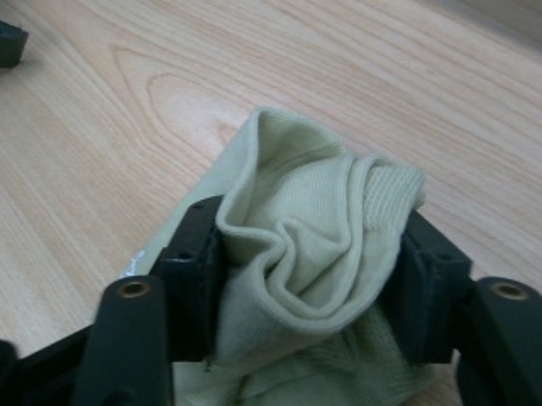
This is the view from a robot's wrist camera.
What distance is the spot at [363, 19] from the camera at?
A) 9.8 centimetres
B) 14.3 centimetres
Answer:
B
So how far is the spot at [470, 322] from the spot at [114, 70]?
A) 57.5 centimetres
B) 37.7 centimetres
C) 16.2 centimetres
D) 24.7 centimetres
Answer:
C
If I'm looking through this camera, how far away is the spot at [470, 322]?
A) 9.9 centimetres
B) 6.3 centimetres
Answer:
B
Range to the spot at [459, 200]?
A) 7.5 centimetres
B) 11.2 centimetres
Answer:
B
